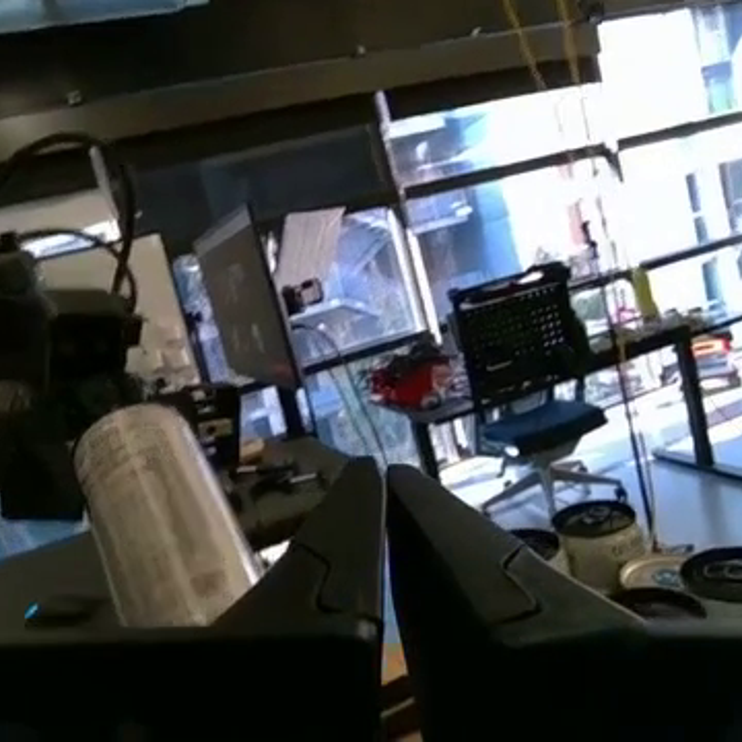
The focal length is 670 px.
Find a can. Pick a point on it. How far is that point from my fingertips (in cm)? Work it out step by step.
Where the fingertips would meet: pixel (399, 484), depth ≈ 10.9 cm
Can: pixel (598, 528), depth ≈ 42.7 cm
Forward = object depth - fingertip depth = 42.7 - 10.9 = 31.8 cm
Right of the fingertips ≈ 15.8 cm
Down from the fingertips ≈ 8.3 cm
Total distance = sqrt(forward^2 + right^2 + down^2) = sqrt(31.8^2 + 15.8^2 + 8.3^2) = 36.5 cm
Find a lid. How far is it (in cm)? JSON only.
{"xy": [740, 574], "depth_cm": 33.2}
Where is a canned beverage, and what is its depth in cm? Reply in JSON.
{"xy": [677, 600], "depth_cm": 32.6}
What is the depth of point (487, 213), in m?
3.86
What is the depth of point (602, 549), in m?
0.41
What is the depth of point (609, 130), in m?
3.99
